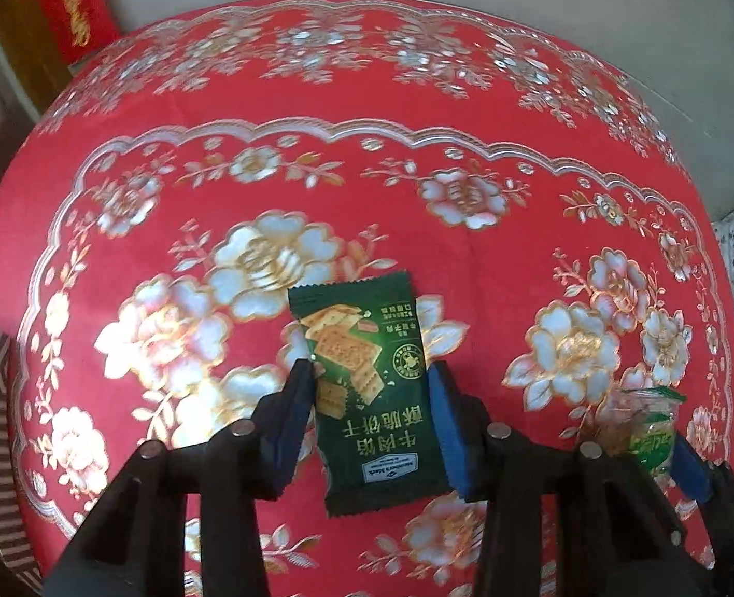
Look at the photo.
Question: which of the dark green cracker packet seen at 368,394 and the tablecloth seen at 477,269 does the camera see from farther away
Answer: The tablecloth.

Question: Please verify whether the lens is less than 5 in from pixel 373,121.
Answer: No.

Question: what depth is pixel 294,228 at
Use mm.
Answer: 150 mm.

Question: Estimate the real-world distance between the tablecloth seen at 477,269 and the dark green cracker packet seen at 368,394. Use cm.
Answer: 8.0 cm.

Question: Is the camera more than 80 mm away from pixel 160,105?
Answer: Yes.

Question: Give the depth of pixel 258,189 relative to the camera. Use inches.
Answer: 6.2 in.

